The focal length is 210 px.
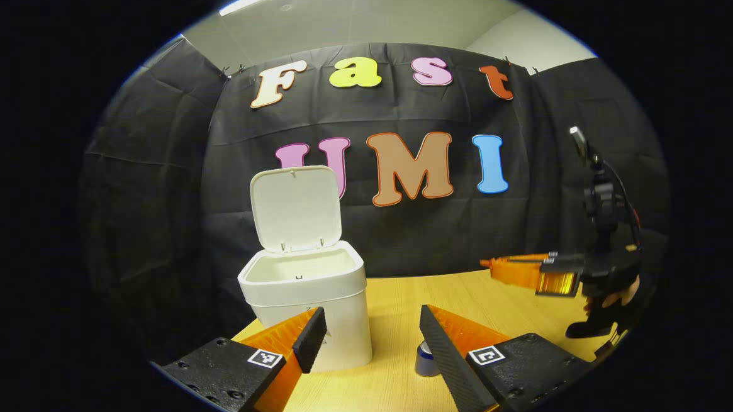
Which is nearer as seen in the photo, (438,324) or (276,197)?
(438,324)

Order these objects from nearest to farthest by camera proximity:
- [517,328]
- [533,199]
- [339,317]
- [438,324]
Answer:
[438,324]
[339,317]
[517,328]
[533,199]

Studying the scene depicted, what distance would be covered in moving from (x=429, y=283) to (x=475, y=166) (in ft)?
1.843

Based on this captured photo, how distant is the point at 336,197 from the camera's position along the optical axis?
430mm

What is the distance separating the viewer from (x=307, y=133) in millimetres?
739

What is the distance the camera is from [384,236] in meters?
0.781

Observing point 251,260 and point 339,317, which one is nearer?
point 339,317

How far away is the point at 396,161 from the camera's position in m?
0.718

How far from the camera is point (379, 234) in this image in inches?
30.70

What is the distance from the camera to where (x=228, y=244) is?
0.754 metres

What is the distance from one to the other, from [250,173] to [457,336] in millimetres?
911

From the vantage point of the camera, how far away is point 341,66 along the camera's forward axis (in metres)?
0.710

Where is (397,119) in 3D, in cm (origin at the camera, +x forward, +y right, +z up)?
(71.8, 12.2, 39.4)

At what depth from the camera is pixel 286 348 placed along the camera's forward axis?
7.4cm

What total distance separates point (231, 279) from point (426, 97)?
130.6 cm

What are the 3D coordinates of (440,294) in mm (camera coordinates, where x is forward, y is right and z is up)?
(587, 252, -341)

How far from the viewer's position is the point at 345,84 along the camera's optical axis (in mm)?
718

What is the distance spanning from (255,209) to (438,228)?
0.666 m

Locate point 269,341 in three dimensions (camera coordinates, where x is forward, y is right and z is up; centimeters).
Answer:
(7.7, -5.7, -8.7)

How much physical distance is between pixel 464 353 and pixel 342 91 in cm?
93.1

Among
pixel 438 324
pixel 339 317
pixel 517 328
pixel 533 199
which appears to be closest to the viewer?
pixel 438 324

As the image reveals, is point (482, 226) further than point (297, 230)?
Yes

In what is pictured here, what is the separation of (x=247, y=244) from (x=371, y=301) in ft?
1.984
